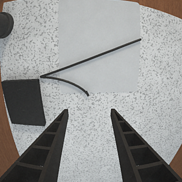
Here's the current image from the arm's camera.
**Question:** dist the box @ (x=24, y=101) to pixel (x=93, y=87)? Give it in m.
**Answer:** 0.234 m.

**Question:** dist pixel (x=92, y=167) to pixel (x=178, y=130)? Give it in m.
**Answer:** 0.450 m.

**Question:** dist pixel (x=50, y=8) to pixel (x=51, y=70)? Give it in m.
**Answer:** 0.193 m.

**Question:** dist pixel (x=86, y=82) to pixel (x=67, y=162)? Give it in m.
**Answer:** 0.386 m.

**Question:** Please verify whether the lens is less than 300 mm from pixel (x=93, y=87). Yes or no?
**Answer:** No.

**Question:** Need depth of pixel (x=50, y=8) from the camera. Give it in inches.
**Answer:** 11.8 in.

